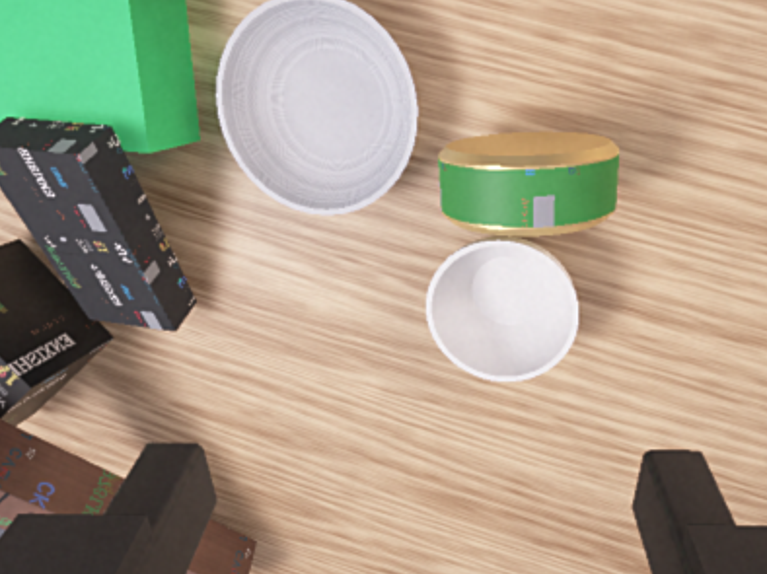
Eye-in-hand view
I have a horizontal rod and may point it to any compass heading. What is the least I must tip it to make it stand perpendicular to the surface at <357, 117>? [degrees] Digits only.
90
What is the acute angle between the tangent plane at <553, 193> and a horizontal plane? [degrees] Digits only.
21
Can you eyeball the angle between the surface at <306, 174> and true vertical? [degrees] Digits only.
47
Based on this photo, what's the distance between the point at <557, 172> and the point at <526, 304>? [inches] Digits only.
4.8
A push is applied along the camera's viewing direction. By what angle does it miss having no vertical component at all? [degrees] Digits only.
62
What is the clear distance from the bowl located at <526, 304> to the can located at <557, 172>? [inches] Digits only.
0.6
